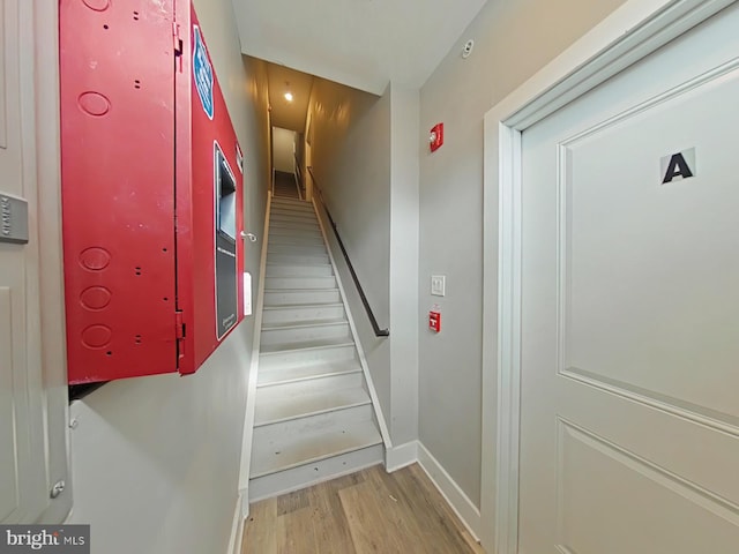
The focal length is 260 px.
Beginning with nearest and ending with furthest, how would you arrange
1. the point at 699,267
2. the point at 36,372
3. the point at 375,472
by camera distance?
1. the point at 36,372
2. the point at 699,267
3. the point at 375,472

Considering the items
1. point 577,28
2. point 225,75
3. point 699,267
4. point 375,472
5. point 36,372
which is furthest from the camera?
point 375,472

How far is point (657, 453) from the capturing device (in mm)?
751

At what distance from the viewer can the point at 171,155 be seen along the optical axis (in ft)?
1.15

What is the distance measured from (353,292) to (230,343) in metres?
1.50

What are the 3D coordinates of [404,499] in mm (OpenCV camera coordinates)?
(199, 1257, 1480)

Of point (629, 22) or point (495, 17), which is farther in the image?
point (495, 17)

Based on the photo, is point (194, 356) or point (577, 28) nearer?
point (194, 356)

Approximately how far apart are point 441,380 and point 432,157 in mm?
1353

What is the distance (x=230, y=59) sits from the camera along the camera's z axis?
46.1 inches

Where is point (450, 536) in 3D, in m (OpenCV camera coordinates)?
(0.40, 1.27, 1.28)

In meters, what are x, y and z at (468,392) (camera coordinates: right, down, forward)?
(0.51, 0.60, 1.35)

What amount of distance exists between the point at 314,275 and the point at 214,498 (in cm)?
223

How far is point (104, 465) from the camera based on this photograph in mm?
391

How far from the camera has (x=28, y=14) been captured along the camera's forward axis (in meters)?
0.28

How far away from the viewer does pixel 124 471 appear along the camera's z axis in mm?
435

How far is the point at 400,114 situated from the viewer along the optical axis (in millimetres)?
1712

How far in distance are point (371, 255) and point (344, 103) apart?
1.81m

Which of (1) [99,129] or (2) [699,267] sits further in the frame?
(2) [699,267]

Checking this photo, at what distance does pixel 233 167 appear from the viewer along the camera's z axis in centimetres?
69

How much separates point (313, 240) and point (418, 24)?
2681mm

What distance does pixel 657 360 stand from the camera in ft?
2.48

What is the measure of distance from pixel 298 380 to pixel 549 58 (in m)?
2.22
